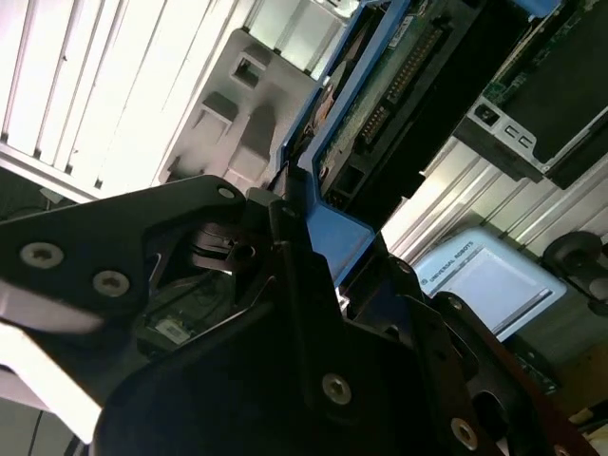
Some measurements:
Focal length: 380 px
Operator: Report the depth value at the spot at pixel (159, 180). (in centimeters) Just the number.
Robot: 47.8
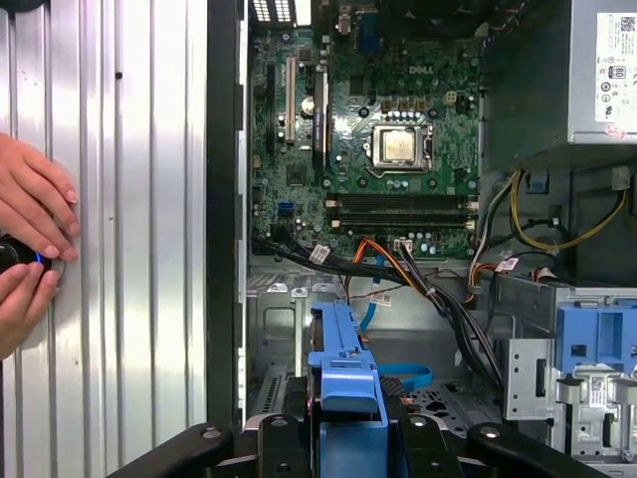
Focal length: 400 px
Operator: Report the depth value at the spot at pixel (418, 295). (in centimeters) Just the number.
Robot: 45.1
